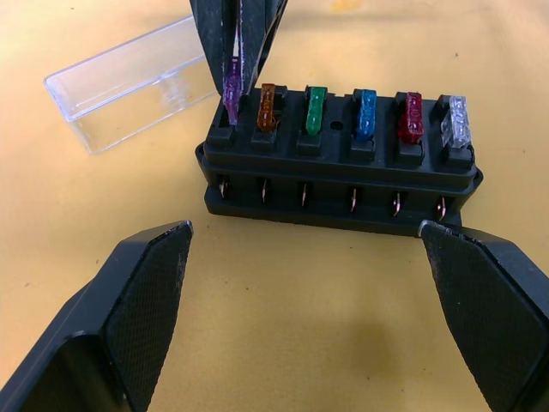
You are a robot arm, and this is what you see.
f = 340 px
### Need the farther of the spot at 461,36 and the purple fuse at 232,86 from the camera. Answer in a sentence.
When the spot at 461,36 and the purple fuse at 232,86 are compared by camera distance, the farther is the spot at 461,36.

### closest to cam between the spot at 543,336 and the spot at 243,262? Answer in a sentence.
In the depth comparison of the spot at 543,336 and the spot at 243,262, the closer one is the spot at 543,336.

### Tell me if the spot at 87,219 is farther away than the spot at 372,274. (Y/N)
Y

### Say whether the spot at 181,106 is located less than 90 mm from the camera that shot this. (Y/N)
N

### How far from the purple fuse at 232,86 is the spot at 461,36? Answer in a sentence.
Measured in 3D, the distance from the spot at 461,36 to the purple fuse at 232,86 is 150 mm.

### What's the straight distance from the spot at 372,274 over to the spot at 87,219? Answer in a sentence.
The spot at 87,219 lies at a distance from the spot at 372,274 of about 113 mm.

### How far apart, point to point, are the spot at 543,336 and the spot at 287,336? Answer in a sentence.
Going straight from the spot at 543,336 to the spot at 287,336 covers 68 mm.

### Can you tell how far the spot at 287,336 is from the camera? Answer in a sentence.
From the viewpoint of this photo, the spot at 287,336 is 107 mm away.

